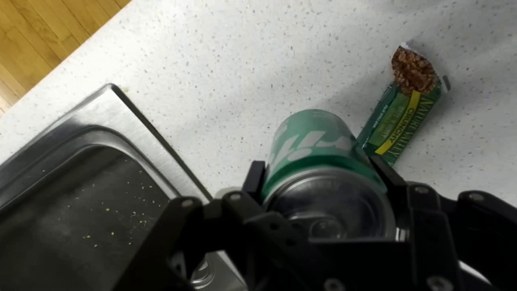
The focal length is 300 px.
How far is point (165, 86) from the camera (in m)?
0.300
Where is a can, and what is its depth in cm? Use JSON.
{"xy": [324, 188], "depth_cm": 12.9}
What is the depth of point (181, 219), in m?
0.106
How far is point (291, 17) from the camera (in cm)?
26.4
